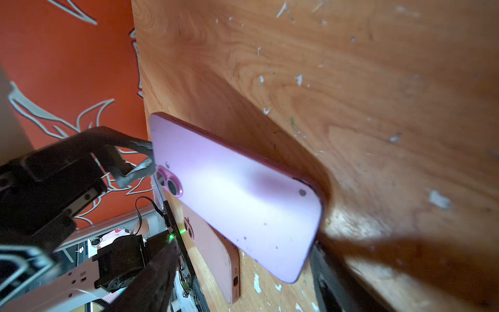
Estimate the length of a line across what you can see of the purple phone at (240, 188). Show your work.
Real size ≈ 14.4 cm
Opposite edges: (150, 118), (311, 244)
Size in the image = √((311 - 150)² + (244 - 118)²) = 204 px
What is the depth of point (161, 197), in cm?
51.8
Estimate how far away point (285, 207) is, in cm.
9.0
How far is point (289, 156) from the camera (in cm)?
9.8
